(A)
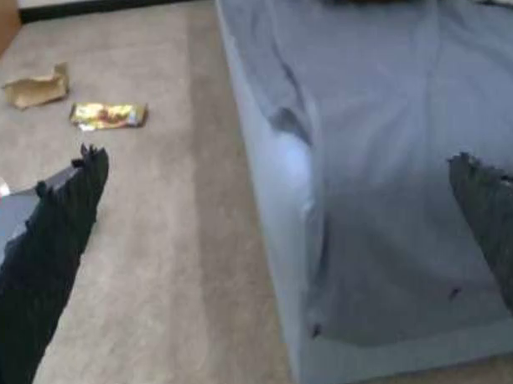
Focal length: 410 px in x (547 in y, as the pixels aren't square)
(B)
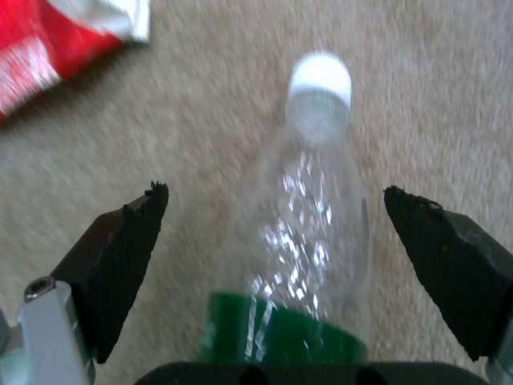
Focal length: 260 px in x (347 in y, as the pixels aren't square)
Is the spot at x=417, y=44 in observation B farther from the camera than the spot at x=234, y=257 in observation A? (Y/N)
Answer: N
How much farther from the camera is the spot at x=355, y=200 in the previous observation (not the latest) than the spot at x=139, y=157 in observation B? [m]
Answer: 0.23
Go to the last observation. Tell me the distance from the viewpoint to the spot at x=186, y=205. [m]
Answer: 0.14
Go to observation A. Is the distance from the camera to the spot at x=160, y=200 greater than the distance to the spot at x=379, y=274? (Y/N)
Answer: Y
